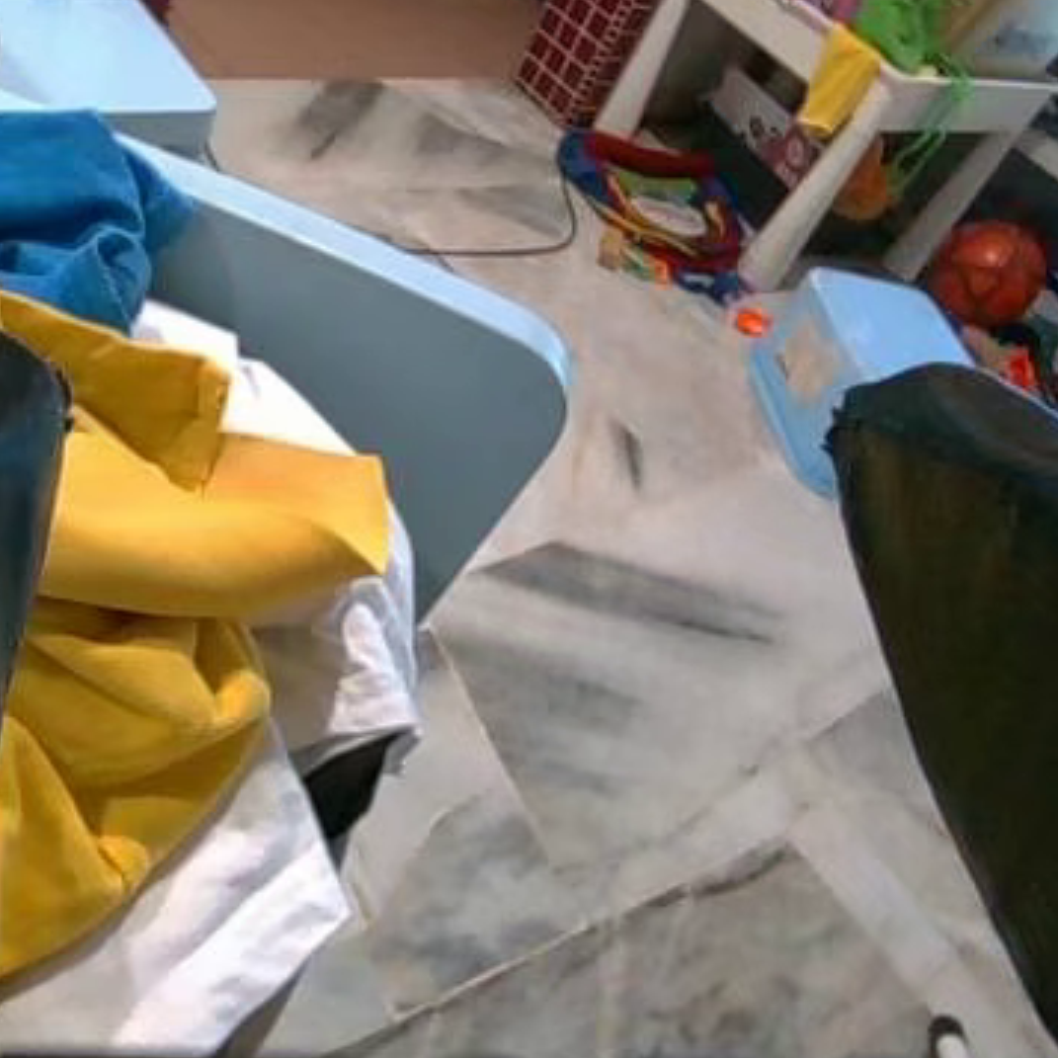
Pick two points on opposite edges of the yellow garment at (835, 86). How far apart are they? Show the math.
True size ≈ 13.6 cm
Opposite edges: (814, 130), (859, 40)
Apparent size = √((859 - 814)² + (130 - 40)²) = 101 px
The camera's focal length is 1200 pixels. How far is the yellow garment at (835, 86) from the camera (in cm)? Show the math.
Distance from the camera = focal length · true size / apparent size = 1200 · 13.6 / 101 = 161.6 cm
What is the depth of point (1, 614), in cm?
8.7
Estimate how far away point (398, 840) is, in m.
1.004
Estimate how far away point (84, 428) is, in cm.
30.4
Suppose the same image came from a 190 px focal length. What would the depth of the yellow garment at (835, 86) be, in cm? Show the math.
Distance from the camera = focal length · true size / apparent size = 190 · 13.6 / 101 = 25.6 cm
